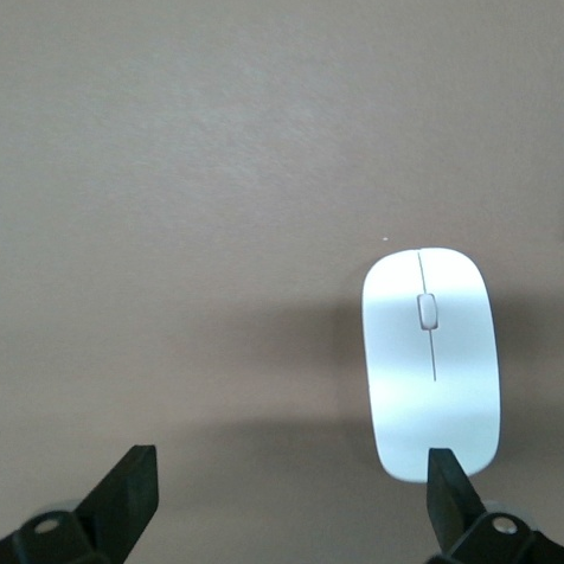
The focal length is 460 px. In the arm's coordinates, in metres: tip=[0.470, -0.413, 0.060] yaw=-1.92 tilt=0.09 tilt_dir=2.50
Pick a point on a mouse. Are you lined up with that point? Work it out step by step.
Mouse: pixel (430, 351)
Spot straight below the gripper: (305, 387)
Offset right in the image: about 0.058 m
Offset up in the image: about 0.025 m
Image right, in the arm's axes = (cos(yaw), sin(yaw)) = (cos(-1.92), sin(-1.92)) = (-0.342, -0.940)
Image up, in the arm's axes = (-sin(yaw), cos(yaw)) = (0.940, -0.342)
Move = offset right * image right + offset up * image up = 0.058 * (-0.342, -0.940) + 0.025 * (0.940, -0.342) = (0.004, -0.063) m
New position = tip + move = (0.470, -0.413) + (0.004, -0.063) = (0.474, -0.476) m
Distance to move = sqrt(0.004^2 + (-0.063)^2) = 0.063 m
Lined up (within 0.02 m)? 0.063 >= 0.02, so no
